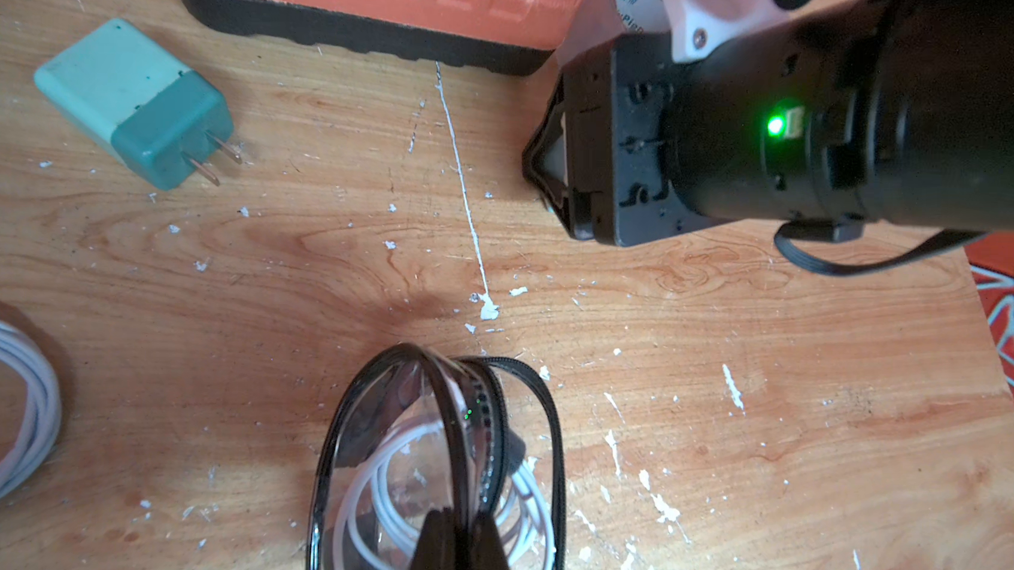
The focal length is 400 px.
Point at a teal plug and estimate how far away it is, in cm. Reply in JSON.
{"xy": [145, 106], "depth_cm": 14.7}
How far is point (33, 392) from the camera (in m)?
0.137
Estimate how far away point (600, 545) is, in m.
0.205
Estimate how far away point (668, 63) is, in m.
0.137
